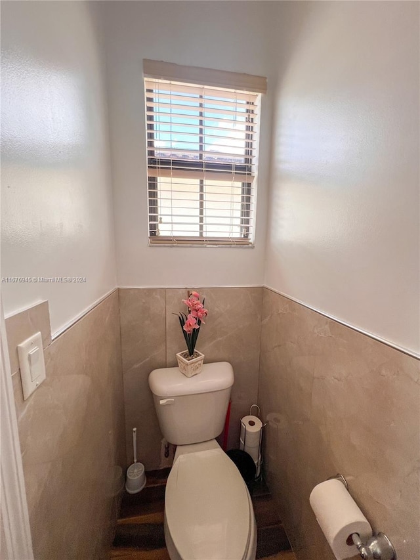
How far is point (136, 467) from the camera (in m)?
1.310
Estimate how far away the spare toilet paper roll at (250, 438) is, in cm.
130.0
